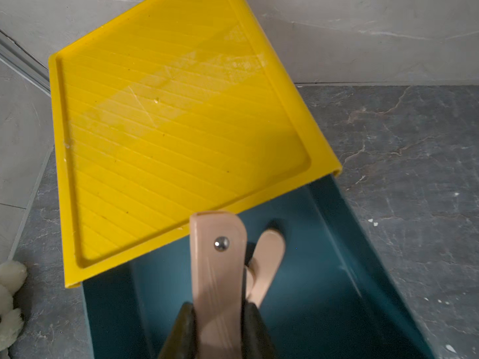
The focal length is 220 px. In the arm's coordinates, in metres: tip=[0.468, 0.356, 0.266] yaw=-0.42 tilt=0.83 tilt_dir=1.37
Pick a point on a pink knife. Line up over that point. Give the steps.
Pink knife: pixel (215, 262)
Spot straight below the gripper: (223, 312)
Error right in the picture ~ 0.002 m
Error up in the picture ~ 0.018 m
Picture right, in the arm's axes = (cos(yaw), sin(yaw)) = (cos(-0.42), sin(-0.42)) = (0.913, -0.408)
Picture up, in the arm's axes = (-sin(yaw), cos(yaw)) = (0.408, 0.913)
Move = error right * picture right + error up * picture up = 0.002 * (0.913, -0.408) + 0.018 * (0.408, 0.913) = (0.009, 0.016) m
Goal = tip + move = (0.468, 0.356) + (0.009, 0.016) = (0.477, 0.372) m
Distance to move = sqrt(0.009**2 + 0.016**2) = 0.018 m
Already lined up (within 0.02 m)? 0.018 < 0.02, so yes
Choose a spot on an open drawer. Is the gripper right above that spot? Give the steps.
Open drawer: pixel (345, 279)
Spot straight below the gripper: (223, 312)
Error right in the picture ~ 0.073 m
Error up in the picture ~ 0.011 m
Picture right, in the arm's axes = (cos(yaw), sin(yaw)) = (cos(-0.42), sin(-0.42)) = (0.913, -0.408)
Picture up, in the arm's axes = (-sin(yaw), cos(yaw)) = (0.408, 0.913)
Move = error right * picture right + error up * picture up = 0.073 * (0.913, -0.408) + 0.011 * (0.408, 0.913) = (0.071, -0.020) m
Goal = tip + move = (0.468, 0.356) + (0.071, -0.020) = (0.539, 0.336) m
Distance to move = sqrt(0.071**2 + (-0.020)**2) = 0.074 m
Lined up (within 0.02 m)? 0.074 >= 0.02, so no
